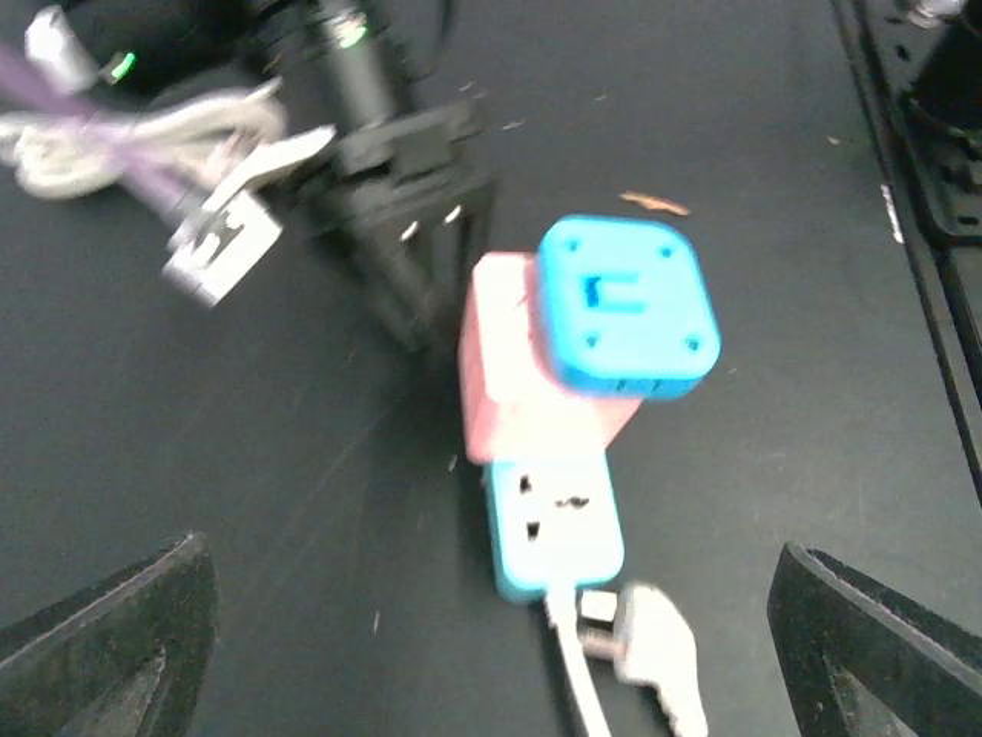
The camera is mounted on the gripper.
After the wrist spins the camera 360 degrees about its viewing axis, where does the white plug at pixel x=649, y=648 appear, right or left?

Right.

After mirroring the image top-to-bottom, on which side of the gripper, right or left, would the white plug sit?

Right.

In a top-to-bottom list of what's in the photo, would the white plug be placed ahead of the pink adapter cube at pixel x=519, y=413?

No.

